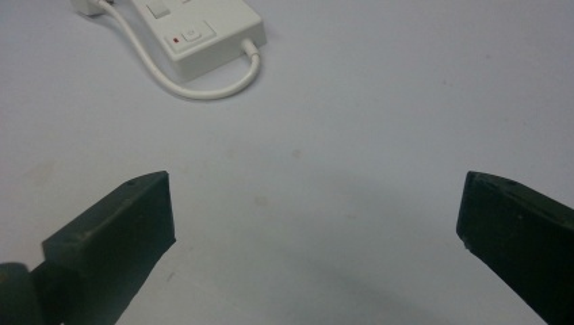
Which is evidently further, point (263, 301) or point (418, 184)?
point (418, 184)

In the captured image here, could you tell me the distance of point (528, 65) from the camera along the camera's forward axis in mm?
242

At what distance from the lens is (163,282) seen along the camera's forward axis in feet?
0.566

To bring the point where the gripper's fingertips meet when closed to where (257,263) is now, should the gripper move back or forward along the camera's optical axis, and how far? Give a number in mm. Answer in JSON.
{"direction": "forward", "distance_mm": 63}

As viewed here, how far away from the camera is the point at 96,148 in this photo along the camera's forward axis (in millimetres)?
226

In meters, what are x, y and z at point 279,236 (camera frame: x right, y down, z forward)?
(-0.004, 0.046, 0.183)

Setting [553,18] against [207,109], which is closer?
[207,109]

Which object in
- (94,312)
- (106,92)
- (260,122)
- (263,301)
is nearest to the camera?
(94,312)

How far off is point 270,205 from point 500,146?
0.166 metres

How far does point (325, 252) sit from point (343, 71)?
6.05 inches

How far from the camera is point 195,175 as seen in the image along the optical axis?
8.19 inches

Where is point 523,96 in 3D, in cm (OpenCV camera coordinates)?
(18.3, -5.0, 22.6)

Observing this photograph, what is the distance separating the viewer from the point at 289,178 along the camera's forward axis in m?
0.203

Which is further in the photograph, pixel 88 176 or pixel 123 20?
pixel 123 20

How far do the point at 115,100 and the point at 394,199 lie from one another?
9.35 inches

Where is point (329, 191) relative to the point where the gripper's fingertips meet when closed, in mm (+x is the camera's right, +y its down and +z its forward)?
(20, 13, 83)

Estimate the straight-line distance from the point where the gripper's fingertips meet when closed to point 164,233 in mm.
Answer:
54

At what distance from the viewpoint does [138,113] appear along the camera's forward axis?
0.242 metres

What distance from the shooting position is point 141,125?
235mm

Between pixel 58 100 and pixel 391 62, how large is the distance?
29.2cm

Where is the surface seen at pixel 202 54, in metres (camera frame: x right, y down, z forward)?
(-0.070, -0.090, 0.245)

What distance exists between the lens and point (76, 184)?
0.690 feet

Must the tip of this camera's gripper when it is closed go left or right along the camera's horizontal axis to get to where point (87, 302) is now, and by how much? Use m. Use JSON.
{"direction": "left", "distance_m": 0.049}

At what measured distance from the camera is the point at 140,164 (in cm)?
21.6

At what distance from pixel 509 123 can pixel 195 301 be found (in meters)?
0.245

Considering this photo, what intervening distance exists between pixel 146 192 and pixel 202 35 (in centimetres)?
20.5

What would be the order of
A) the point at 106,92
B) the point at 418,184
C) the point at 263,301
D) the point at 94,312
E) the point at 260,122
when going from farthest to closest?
the point at 106,92 > the point at 260,122 > the point at 418,184 > the point at 263,301 > the point at 94,312
